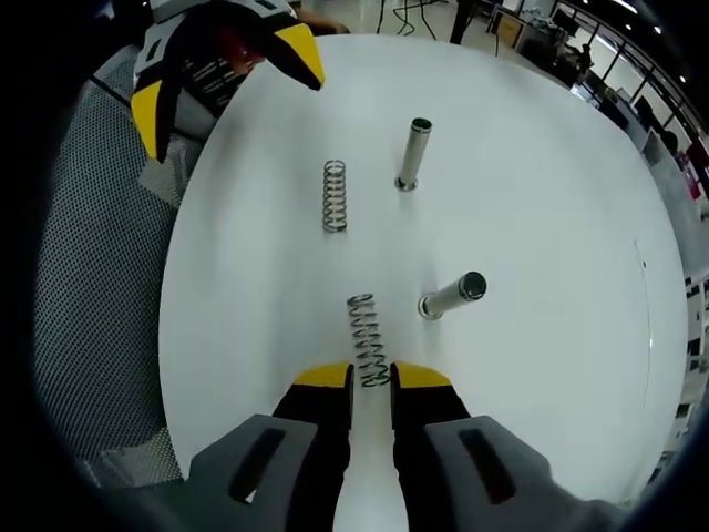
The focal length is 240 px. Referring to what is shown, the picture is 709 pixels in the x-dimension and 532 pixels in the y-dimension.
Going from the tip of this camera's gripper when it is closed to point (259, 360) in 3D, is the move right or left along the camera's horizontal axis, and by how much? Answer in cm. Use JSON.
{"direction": "left", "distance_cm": 6.7}

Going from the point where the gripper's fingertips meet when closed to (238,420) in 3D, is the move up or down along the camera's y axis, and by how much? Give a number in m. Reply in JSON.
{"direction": "down", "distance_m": 0.039}

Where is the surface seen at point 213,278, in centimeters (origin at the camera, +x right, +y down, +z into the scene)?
(-10.5, 1.1, 13.9)

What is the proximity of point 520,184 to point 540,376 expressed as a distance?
16.7cm

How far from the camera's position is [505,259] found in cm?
15.0

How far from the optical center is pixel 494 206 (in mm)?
165

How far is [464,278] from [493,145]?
0.618 feet

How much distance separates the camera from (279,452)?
43mm

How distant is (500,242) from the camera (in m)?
0.15

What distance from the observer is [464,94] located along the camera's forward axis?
223 millimetres

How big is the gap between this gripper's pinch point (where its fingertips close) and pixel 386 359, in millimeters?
11

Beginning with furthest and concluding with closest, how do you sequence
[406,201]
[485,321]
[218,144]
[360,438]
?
[218,144] → [406,201] → [485,321] → [360,438]

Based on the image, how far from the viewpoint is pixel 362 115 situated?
7.67 inches

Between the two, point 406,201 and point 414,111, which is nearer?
point 406,201

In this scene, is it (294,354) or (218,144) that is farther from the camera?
(218,144)

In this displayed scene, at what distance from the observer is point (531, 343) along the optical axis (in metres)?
0.13

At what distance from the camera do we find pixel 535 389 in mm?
119

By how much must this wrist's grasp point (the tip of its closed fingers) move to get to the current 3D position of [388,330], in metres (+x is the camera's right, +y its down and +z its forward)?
(0.010, -0.022, 0.008)

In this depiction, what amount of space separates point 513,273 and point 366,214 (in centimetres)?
11.6

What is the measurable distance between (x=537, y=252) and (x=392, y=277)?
0.413 feet

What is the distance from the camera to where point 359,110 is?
19.8 centimetres

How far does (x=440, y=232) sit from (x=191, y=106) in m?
0.29

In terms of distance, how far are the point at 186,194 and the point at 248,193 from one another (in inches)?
2.86

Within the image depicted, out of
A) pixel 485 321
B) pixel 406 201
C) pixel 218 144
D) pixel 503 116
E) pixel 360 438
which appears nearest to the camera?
pixel 360 438

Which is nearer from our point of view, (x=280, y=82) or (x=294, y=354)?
(x=294, y=354)

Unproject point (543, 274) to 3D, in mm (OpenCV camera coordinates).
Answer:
(143, 9, 148)

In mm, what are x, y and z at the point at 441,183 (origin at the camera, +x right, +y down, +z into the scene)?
(60, -62, 170)
